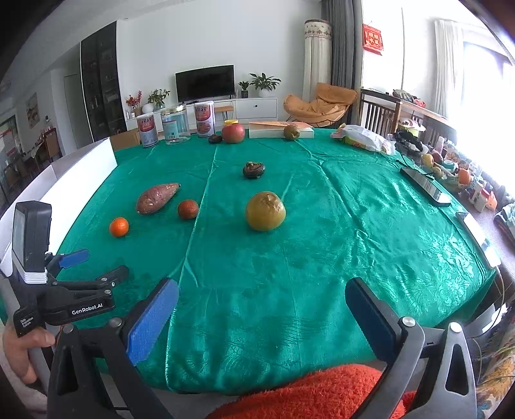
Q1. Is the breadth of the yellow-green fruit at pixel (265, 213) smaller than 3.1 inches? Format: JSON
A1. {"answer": true}

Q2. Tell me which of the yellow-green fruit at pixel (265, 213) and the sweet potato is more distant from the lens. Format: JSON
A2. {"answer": "sweet potato"}

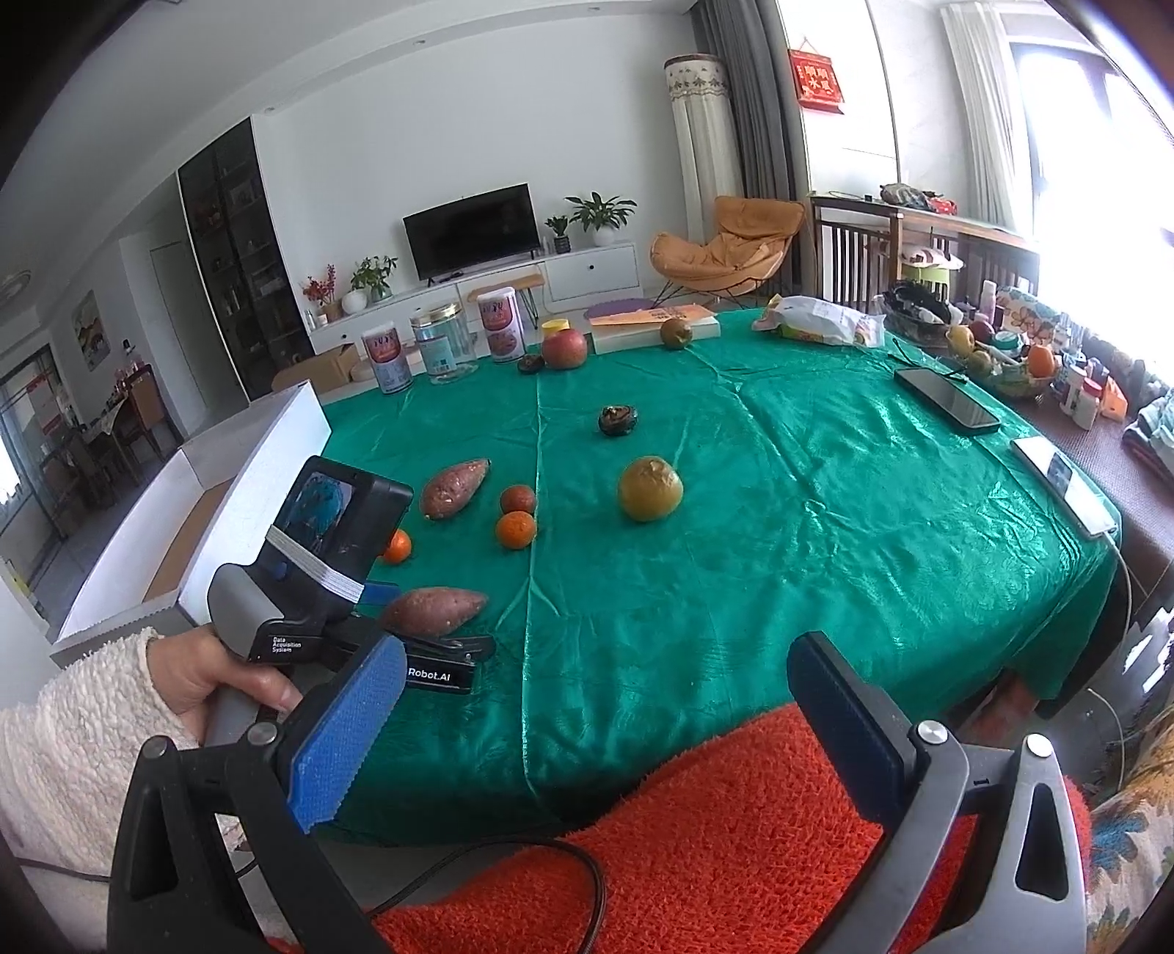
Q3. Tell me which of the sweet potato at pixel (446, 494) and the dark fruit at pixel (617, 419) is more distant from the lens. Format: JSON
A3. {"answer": "dark fruit"}

